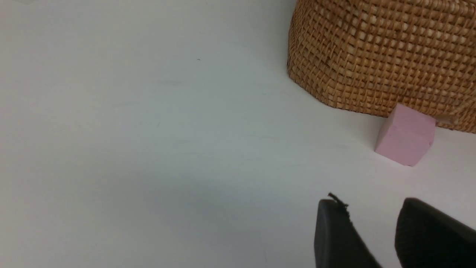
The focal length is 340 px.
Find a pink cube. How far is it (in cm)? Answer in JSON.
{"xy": [405, 134], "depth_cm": 27.5}
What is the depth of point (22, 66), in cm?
29.9
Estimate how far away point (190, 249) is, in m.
0.209
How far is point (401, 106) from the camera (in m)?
0.294
